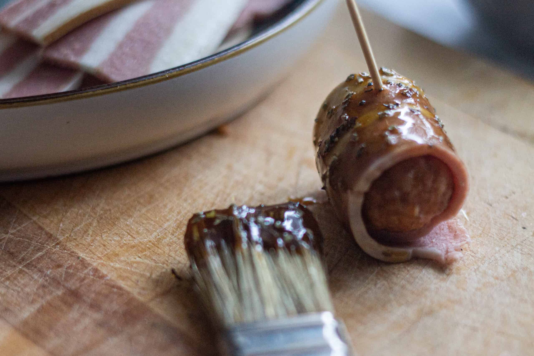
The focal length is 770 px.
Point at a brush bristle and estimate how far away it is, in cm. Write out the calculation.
Pixel: (258, 262)
Edges: (186, 245), (325, 278)
Span in pixels = sqrt((325 - 186)**2 + (278 - 245)**2) = 143 px
Physical span ~ 3.6 cm
Distance = focal length * physical span / span in pixels = 770 * 3.6 / 143 = 19.4 cm
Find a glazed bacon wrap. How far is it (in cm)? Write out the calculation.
Pixel: (390, 168)
Edges: (348, 77), (432, 258)
Span in pixels = sqrt((432 - 348)**2 + (258 - 77)**2) = 200 px
Physical span ~ 5.2 cm
Distance = focal length * physical span / span in pixels = 770 * 5.2 / 200 = 20.0 cm
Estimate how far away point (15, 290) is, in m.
0.204
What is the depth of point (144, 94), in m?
0.222
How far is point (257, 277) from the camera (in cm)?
18.8
